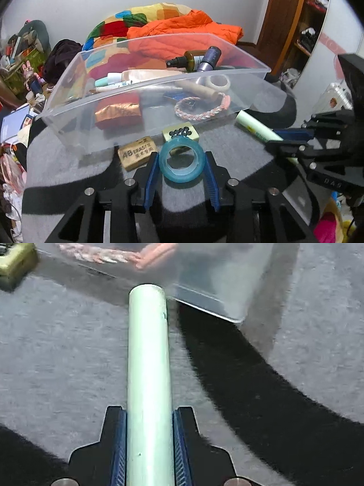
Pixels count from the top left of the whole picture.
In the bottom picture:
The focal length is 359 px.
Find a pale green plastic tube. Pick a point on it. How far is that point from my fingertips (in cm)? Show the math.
Where the fingertips would meet: at (147, 430), depth ≈ 12.9 cm
Pale green plastic tube: at (149, 405), depth ≈ 11.7 cm
Ahead = object depth − fingertip depth = 11.7 − 12.9 = -1.2 cm
Right of the fingertips ≈ 0.1 cm
Down from the fingertips ≈ -1.2 cm
Distance = √(ahead² + right² + down²) = √((-1.2)² + 0.1² + (-1.2)²) = 1.7 cm
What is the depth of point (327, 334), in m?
0.15
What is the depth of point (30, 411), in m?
0.13
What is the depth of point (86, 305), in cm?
16.4
